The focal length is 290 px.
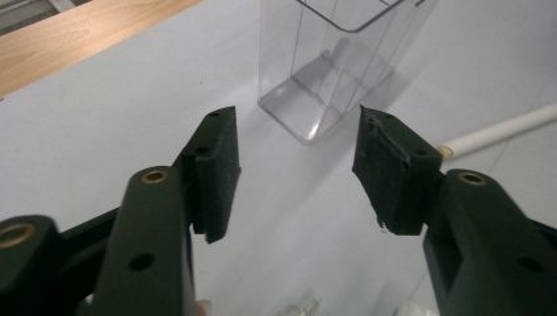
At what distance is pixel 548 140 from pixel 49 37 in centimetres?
46.0

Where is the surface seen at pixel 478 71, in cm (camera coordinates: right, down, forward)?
(19.5, -8.4, 27.5)

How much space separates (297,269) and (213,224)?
0.101 metres

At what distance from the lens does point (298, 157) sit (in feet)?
0.689

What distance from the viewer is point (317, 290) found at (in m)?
0.168

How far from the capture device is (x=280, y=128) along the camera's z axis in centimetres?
22.1

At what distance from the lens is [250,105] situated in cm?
22.9

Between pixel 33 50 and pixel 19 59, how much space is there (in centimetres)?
1.5

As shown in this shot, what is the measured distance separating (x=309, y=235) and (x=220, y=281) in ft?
0.200

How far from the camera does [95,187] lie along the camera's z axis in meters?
0.185

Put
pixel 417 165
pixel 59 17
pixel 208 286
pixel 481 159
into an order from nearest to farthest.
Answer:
pixel 417 165, pixel 208 286, pixel 481 159, pixel 59 17

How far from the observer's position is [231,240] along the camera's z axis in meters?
0.177

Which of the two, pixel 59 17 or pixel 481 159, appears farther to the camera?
pixel 59 17

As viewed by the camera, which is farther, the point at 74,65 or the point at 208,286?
the point at 74,65

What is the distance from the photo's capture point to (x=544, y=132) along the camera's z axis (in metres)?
0.245

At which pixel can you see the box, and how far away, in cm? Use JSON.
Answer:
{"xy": [334, 65], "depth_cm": 14.5}

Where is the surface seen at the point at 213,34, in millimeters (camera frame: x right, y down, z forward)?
(-61, -115, 265)

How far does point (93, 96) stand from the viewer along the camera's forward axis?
220mm
